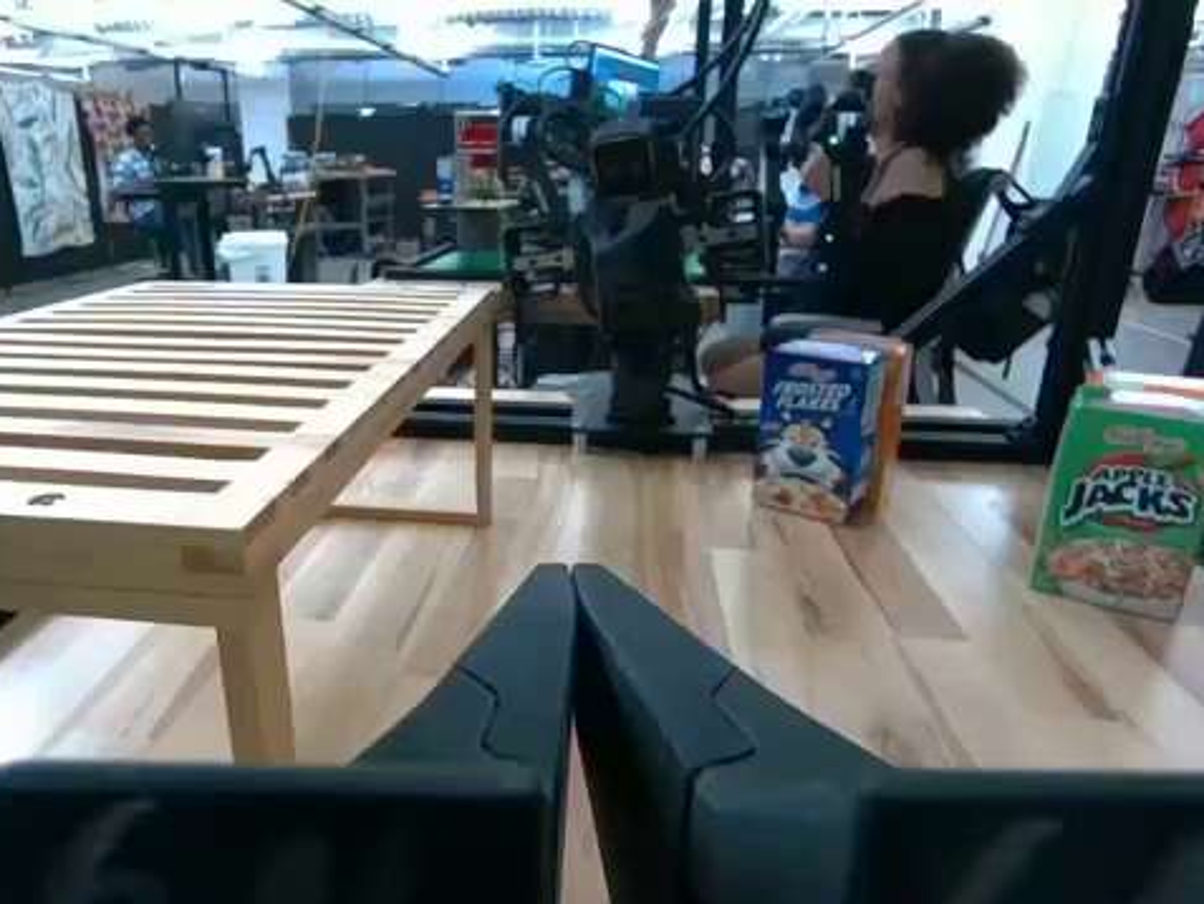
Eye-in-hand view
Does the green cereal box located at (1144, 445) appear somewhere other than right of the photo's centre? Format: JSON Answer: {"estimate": "no"}
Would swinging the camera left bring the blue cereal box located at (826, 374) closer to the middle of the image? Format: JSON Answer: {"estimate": "no"}
